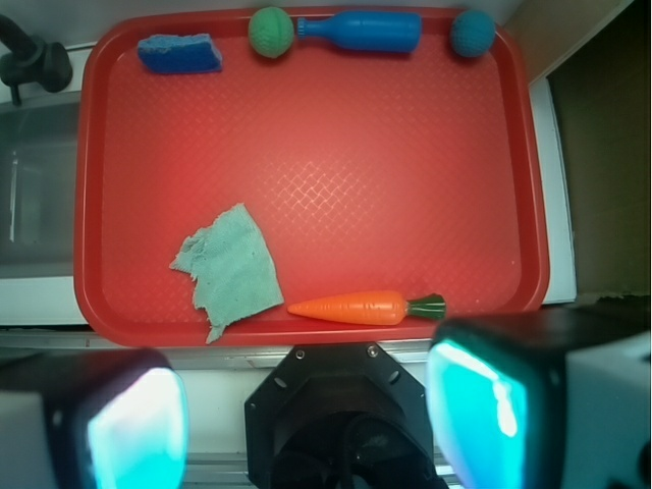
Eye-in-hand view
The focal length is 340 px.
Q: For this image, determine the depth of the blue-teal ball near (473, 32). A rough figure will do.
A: 28 centimetres.
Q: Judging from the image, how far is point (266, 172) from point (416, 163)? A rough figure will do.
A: 14 centimetres.
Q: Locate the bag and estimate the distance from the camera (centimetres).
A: No bag in this image.
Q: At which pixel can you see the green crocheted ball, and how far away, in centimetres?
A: (271, 32), 28 centimetres
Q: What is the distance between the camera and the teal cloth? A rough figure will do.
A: 29 centimetres.
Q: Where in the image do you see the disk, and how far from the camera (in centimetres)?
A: Not in view.
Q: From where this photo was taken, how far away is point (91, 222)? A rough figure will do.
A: 29 centimetres.
